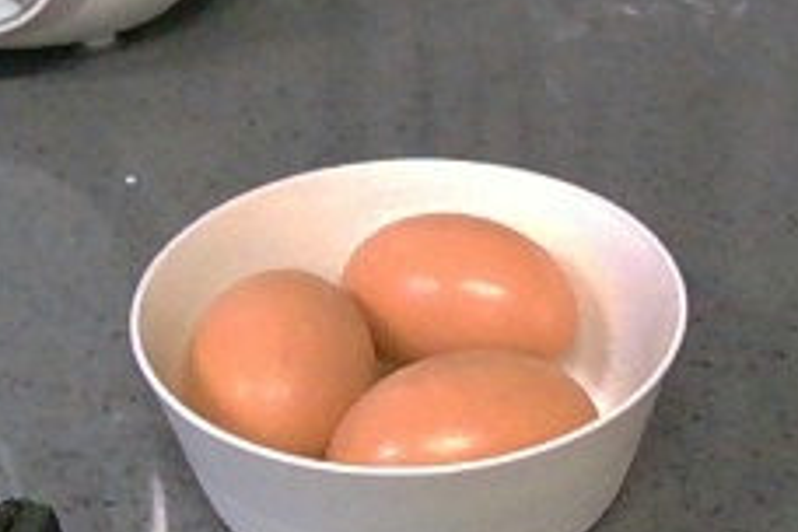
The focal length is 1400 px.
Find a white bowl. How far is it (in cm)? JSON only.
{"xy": [355, 526], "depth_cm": 26.4}
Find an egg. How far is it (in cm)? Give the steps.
Location: (463, 404)
Opposite edges: (351, 407), (593, 407)
Size in the image = 593 − 351 = 242 px
True size ≈ 4.9 cm
Distance = focal length × true size ÷ size in the image = 1400 × 4.9 ÷ 242 = 28.3 cm
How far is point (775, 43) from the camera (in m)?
0.539
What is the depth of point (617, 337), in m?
0.322
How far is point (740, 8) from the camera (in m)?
0.572
